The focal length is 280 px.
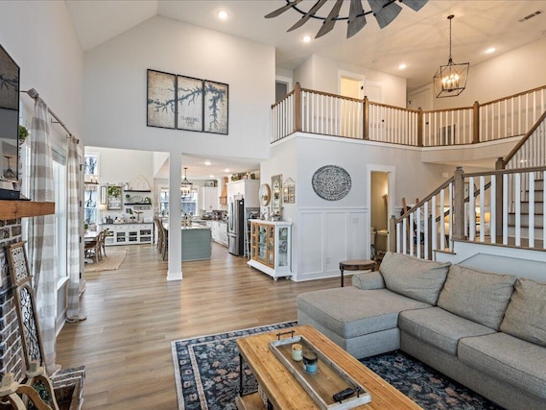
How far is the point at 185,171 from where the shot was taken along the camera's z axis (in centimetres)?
969

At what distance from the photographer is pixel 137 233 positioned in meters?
9.91

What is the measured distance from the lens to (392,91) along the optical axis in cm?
838

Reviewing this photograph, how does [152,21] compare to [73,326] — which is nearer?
[73,326]

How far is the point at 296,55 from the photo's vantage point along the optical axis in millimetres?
7240

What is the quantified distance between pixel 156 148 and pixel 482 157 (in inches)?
277

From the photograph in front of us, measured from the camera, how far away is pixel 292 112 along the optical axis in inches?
227

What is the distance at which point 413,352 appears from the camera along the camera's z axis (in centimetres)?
269

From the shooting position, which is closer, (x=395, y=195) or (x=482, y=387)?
(x=482, y=387)

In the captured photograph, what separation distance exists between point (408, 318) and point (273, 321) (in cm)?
160

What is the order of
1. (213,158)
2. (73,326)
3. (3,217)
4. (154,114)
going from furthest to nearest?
(213,158), (154,114), (73,326), (3,217)

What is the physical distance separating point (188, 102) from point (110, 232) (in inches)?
245

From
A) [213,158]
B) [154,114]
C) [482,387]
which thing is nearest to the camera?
[482,387]

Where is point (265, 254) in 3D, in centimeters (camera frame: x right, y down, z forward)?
(-18, 107, 604)

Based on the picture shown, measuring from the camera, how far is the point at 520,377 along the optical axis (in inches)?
73.3

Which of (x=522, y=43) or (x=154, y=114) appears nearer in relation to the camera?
(x=154, y=114)

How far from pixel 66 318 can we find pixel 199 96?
14.8 ft

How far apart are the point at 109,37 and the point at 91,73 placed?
2.42 feet

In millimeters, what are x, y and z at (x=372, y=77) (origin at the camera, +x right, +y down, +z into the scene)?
(2809, -3613, 8086)

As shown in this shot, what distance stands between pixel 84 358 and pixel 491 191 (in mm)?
4775

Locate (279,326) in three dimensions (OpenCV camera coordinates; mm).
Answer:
(75, 1467, 3387)

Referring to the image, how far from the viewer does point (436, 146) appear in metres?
6.84

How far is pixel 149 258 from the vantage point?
7337 mm
